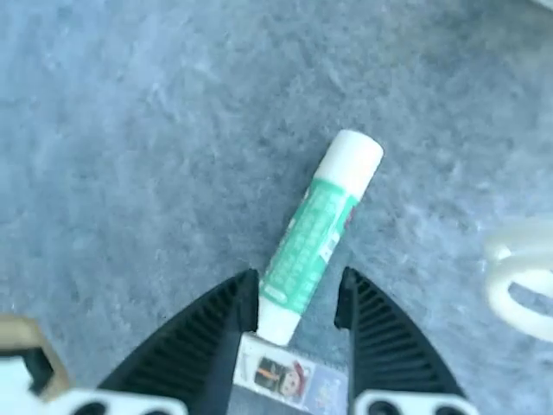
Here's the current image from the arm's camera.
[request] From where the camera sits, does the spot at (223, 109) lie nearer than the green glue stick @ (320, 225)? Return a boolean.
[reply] False
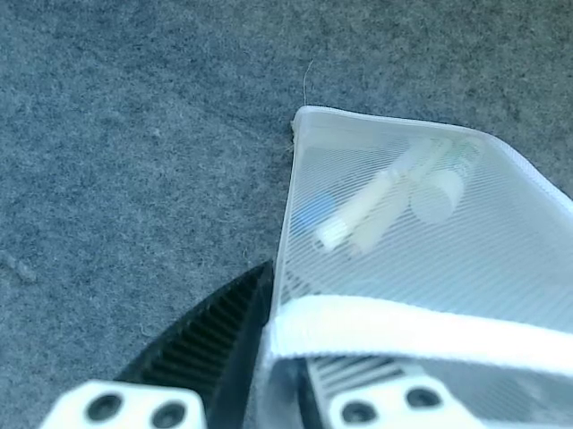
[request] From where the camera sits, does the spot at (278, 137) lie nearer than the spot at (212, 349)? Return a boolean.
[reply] False
